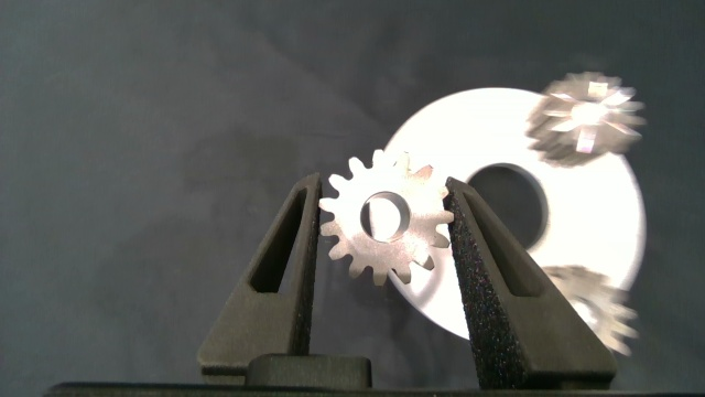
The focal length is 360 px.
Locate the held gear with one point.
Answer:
[386, 229]

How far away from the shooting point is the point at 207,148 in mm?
209

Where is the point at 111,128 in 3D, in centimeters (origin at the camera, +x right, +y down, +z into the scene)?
(-14.5, -4.2, 21.4)

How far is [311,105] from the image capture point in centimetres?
21.3

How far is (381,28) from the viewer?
222 mm

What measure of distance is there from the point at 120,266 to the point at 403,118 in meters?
0.181

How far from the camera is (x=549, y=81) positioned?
0.695 ft

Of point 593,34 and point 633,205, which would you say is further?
point 593,34

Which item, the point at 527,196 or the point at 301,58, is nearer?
the point at 527,196

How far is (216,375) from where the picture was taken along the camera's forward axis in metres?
0.065

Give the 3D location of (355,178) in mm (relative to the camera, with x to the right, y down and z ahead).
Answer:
(1, -6, 107)

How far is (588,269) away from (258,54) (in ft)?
0.728

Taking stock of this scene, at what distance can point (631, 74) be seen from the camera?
211mm

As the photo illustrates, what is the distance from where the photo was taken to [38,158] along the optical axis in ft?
0.695

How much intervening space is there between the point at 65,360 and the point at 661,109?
36.1cm

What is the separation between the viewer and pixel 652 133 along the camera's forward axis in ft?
0.667

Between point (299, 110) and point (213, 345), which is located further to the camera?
point (299, 110)

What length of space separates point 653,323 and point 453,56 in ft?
0.598
